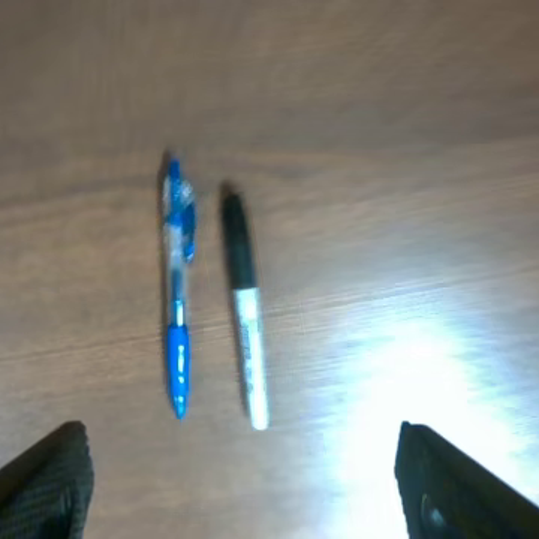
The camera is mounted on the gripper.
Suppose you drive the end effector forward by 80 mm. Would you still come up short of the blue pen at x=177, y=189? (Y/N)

Y.

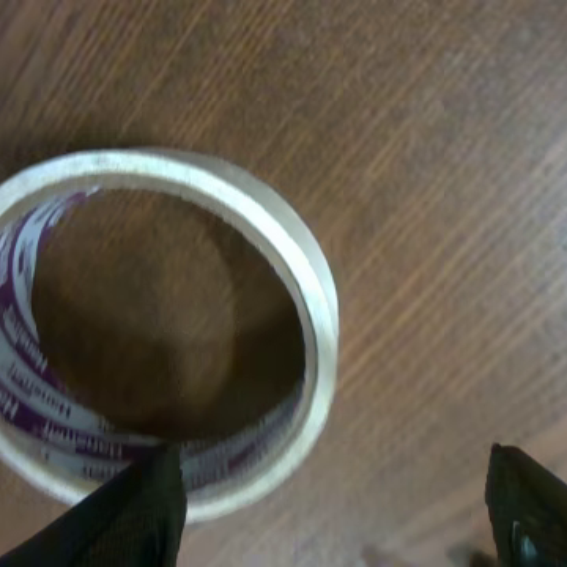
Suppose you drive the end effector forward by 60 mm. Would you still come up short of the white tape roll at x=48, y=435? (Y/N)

N.

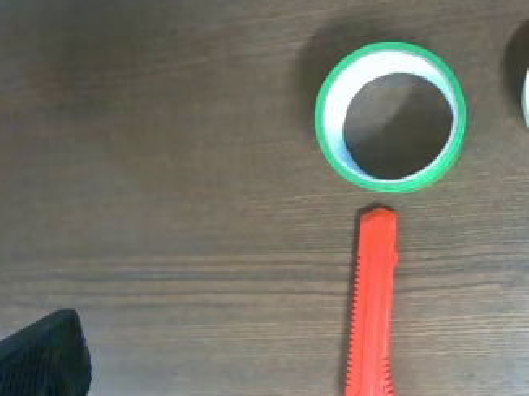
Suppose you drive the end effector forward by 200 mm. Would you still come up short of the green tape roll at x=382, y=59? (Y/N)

Y.

